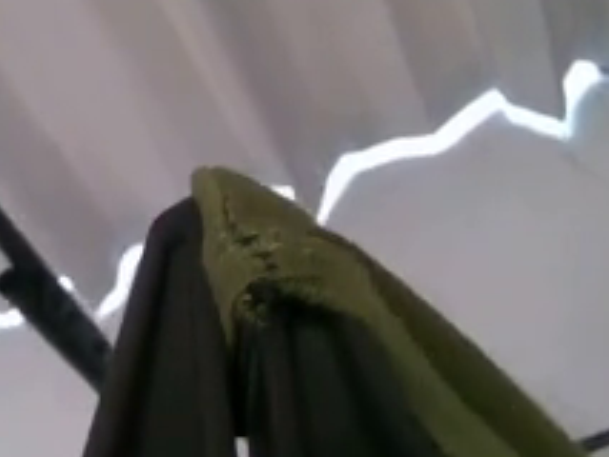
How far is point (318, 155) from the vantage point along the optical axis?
5.209 feet

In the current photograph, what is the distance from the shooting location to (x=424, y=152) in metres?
1.621

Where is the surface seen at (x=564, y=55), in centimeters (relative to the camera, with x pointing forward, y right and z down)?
(153.6, 39.6, -26.7)

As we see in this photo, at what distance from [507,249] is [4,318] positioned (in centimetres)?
89.3

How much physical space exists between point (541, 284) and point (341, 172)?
1.279 ft

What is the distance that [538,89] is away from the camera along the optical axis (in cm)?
155.8

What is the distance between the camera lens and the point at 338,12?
1.411m

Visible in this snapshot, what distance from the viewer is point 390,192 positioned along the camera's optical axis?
1.600m

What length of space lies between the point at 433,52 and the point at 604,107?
0.290 m

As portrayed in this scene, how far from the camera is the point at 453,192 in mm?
1563

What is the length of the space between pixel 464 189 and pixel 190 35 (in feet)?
1.685

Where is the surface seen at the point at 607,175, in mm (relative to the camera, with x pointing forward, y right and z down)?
(1495, 447, -78)

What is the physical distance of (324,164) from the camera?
160.2 cm

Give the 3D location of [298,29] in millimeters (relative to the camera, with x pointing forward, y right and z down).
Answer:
(1418, -12, -296)

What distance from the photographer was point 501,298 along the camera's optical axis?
142.1 cm

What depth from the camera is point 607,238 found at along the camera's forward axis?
1430mm
